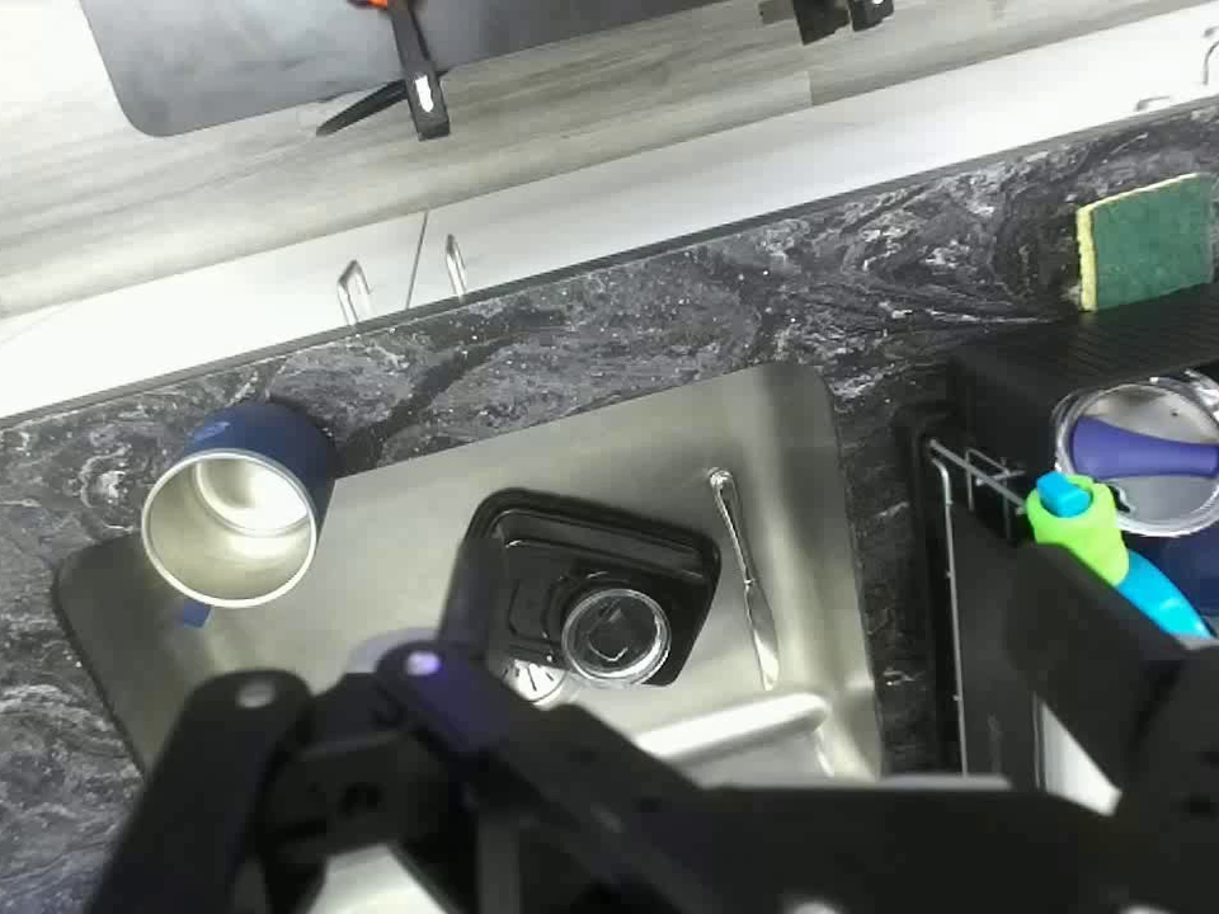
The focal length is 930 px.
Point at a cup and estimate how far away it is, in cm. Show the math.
Pixel: (238, 503)
Opposite edges: (182, 593), (309, 421)
Size in pixels = √((309 − 182)² + (593 − 421)²) = 214 px
Physical size ≈ 11.8 cm
Distance from the camera = focal length × physical size ÷ size in pixels = 930 × 11.8 ÷ 214 = 51.3 cm
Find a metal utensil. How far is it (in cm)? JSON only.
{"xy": [762, 626], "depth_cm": 83.2}
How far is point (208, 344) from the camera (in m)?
0.600
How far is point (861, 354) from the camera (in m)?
0.599
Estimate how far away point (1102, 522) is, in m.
0.423
